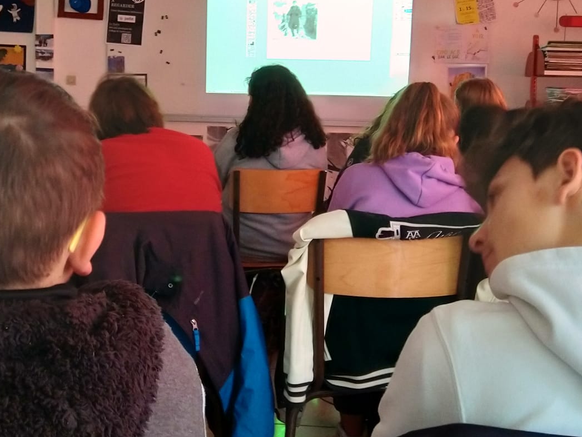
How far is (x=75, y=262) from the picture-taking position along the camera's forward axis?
0.80m

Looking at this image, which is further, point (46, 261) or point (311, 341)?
point (311, 341)

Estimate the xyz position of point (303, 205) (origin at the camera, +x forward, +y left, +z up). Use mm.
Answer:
(2639, -41, 50)

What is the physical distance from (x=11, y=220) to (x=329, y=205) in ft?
6.27

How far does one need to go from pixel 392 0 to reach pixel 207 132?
5.23ft

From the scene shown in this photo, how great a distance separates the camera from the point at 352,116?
17.1ft

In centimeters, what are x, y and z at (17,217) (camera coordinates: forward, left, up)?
(69, 26, 0)

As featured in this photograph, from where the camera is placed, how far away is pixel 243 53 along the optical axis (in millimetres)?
5116

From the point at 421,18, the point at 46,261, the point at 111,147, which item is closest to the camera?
the point at 46,261

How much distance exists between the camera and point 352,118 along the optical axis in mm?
5208

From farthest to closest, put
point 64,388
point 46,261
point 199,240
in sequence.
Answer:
1. point 199,240
2. point 46,261
3. point 64,388

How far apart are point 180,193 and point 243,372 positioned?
0.52 m

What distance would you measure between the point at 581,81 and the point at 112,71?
3.23 meters

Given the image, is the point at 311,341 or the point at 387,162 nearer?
the point at 311,341

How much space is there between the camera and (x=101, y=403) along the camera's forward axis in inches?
24.7

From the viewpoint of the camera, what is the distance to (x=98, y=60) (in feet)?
16.6

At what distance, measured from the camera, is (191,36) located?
5052 millimetres

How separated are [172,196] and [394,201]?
66 centimetres

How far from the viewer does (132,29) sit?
5018 mm

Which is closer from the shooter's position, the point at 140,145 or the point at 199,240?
the point at 199,240

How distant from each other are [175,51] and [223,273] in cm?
366

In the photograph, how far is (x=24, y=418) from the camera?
600mm

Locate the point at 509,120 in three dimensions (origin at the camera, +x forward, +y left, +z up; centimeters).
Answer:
(97, -28, 13)
